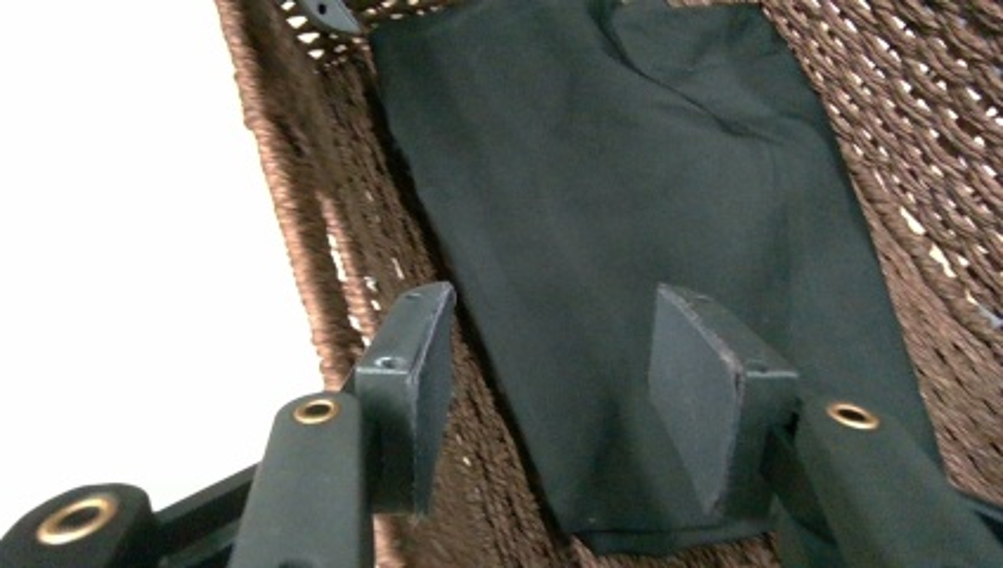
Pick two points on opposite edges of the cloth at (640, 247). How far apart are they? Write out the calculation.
Real span ≈ 18.3 cm
Edge pixels: (469, 308), (846, 176)
Span in the image = √((846 − 469)² + (308 − 176)²) = 399 px
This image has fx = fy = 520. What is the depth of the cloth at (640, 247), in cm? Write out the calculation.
Depth = focal length × real span / span in the image = 520 × 18.3 / 399 = 23.8 cm
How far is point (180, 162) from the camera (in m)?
0.32
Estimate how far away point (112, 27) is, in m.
0.37
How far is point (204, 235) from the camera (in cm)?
29.6
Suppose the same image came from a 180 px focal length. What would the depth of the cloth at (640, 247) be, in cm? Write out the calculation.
Depth = focal length × real span / span in the image = 180 × 18.3 / 399 = 8.3 cm
